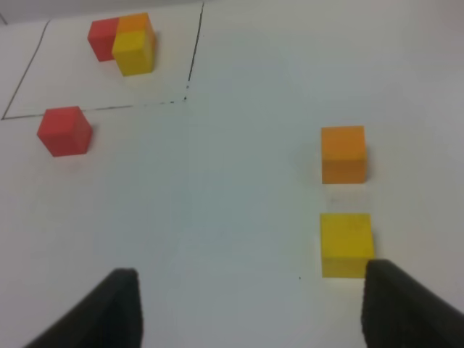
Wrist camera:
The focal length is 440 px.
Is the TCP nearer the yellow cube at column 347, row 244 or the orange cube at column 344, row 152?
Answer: yellow cube
